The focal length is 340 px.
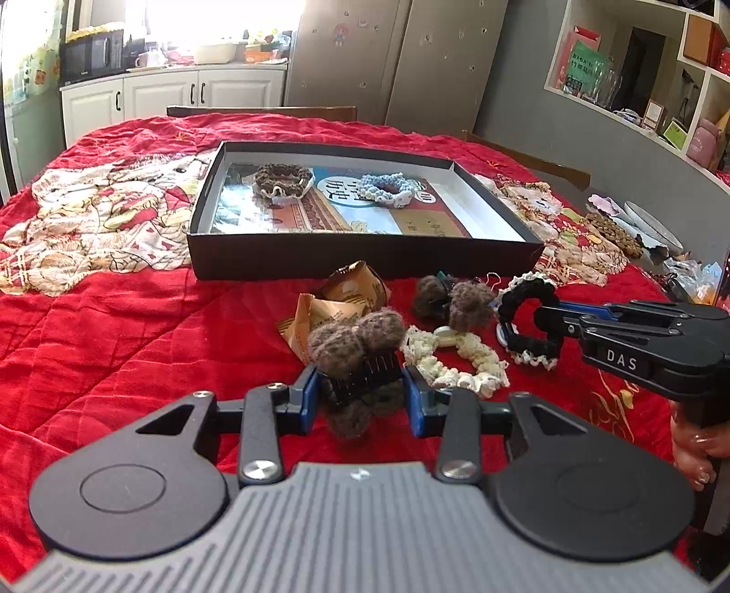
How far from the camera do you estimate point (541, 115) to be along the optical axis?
113.9 cm

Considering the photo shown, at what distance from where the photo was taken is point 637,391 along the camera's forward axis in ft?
0.709

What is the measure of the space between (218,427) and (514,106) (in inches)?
65.38

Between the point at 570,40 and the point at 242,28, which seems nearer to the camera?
the point at 570,40

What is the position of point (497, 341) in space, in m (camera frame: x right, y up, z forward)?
(0.104, -0.039, 0.243)

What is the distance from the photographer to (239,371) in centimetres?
18.7

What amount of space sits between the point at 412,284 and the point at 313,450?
0.534 feet

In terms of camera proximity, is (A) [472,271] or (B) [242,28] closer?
(A) [472,271]

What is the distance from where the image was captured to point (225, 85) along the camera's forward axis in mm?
1415

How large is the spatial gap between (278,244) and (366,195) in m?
0.161

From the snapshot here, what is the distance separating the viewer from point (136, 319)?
19.5cm

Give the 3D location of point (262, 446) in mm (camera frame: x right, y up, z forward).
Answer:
(-23, -36, 70)

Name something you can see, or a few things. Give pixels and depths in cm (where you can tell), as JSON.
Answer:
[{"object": "brown fuzzy hair clip", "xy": [351, 351], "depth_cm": 13.5}, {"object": "cream scrunchie", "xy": [456, 361], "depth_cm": 21.8}, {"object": "shallow black box", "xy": [366, 254]}, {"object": "blue scrunchie", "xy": [388, 189]}, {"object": "brown scrunchie", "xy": [281, 180]}, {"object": "beaded mat", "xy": [612, 233], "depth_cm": 54.2}]

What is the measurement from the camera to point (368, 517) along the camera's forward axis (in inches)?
1.88

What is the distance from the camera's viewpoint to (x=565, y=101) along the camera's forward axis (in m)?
0.999

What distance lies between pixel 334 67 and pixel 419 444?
1.454m

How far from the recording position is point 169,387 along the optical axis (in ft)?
0.549

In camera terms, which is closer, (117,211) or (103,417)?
(103,417)
